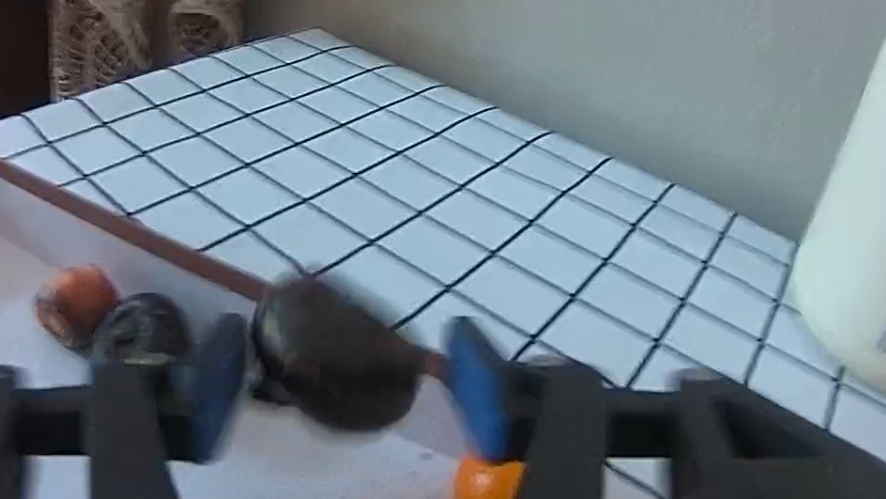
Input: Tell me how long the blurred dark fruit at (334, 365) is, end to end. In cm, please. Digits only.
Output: 3.5
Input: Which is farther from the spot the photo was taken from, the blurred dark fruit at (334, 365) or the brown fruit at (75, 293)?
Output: brown fruit
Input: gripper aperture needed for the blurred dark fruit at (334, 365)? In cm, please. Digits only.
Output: 2.4
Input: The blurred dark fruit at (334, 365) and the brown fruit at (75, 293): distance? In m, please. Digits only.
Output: 0.163
